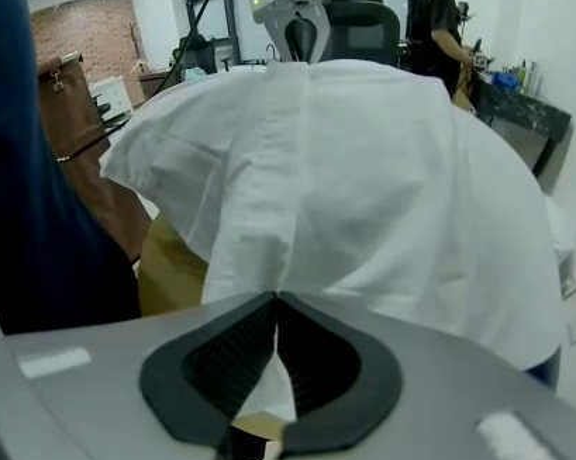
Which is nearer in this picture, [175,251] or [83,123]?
[175,251]

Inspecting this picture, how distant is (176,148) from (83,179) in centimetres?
71.7

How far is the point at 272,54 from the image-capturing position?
2308mm

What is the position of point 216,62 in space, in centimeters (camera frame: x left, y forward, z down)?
(83.8, 191.6, -192.1)

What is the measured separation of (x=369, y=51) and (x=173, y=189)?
2.170 feet

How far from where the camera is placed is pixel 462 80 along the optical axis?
87.8cm

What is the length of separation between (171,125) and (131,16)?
203.56 inches

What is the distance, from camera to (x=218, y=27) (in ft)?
7.41

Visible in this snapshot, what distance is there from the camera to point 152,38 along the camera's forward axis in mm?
2476

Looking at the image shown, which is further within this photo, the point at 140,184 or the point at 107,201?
the point at 107,201

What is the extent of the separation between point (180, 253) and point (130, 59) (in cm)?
494.7

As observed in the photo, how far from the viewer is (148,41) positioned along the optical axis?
256.2cm

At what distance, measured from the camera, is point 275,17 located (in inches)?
8.32

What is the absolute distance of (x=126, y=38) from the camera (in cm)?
236.6

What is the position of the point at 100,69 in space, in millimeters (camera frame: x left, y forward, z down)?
(3424, 2341, -2743)

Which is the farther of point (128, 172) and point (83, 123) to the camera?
point (83, 123)

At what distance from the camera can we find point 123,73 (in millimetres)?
2715

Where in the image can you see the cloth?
(364, 176)
